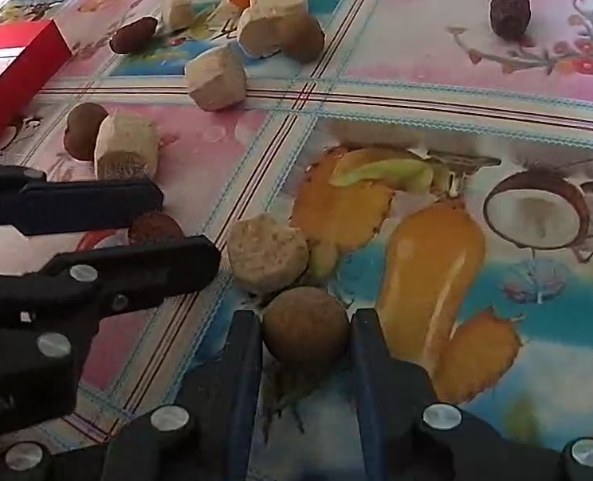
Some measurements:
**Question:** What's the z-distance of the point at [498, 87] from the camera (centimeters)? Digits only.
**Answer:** 16.7

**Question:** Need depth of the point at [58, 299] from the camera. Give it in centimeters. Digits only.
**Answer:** 10.1

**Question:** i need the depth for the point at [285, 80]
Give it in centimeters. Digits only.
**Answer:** 20.4

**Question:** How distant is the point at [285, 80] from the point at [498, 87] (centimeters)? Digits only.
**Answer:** 9.0

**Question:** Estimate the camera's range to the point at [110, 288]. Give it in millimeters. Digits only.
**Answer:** 118

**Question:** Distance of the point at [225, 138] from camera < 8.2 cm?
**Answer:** No.

